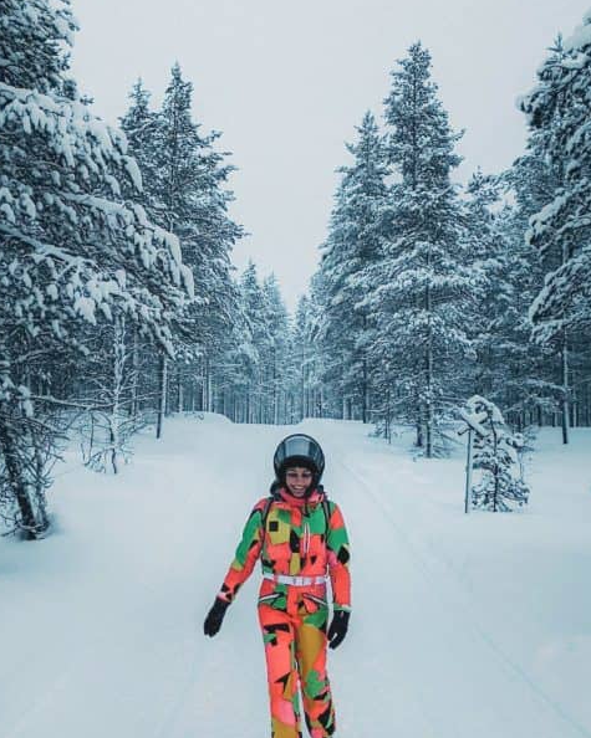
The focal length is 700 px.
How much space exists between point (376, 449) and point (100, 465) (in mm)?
12540

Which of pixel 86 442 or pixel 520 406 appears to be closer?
pixel 86 442

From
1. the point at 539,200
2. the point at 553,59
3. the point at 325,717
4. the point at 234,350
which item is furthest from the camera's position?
the point at 234,350

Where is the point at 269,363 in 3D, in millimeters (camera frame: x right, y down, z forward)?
(-2552, -584, 67915)

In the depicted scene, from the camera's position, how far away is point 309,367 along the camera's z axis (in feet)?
234

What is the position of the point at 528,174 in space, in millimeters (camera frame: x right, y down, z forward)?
(9656, -8107, 29120)

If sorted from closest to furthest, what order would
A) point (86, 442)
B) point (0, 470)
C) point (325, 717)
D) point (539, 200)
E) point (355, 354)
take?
point (325, 717) → point (0, 470) → point (86, 442) → point (539, 200) → point (355, 354)

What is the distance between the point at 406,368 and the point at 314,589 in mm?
23340

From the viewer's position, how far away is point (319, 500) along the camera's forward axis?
5155 millimetres

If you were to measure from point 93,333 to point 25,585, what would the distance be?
7.26 meters

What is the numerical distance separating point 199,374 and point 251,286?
1618 centimetres

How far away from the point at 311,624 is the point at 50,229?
22.7 ft

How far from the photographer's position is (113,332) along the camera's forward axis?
18353mm

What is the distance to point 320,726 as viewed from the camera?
4.87 meters

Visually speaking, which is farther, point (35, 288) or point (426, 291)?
point (426, 291)

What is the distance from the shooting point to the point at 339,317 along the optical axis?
36.8 m

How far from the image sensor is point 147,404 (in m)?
38.7

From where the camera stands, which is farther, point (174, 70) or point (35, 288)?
point (174, 70)

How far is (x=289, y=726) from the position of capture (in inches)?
183

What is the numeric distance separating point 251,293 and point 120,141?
49.8 metres

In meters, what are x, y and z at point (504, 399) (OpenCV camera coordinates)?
(11.20, 1.61, 37.95)

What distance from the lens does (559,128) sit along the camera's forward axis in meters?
8.18

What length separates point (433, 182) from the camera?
26.9m
